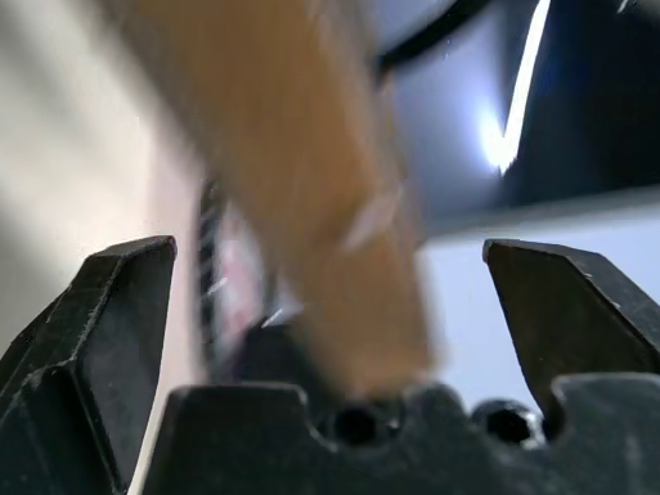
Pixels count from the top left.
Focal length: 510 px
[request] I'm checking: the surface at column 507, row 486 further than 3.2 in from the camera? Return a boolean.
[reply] False
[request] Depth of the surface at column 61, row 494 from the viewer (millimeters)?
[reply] It's roughly 60 mm from the lens.
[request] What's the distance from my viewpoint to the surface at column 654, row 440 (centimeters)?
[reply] Estimated at 4.9 cm.
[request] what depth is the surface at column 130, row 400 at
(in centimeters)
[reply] The surface at column 130, row 400 sits about 7.4 cm away.
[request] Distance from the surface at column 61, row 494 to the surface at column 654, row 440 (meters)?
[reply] Close to 0.066 m.
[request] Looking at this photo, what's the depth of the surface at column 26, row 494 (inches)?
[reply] 2.2 in from the camera.
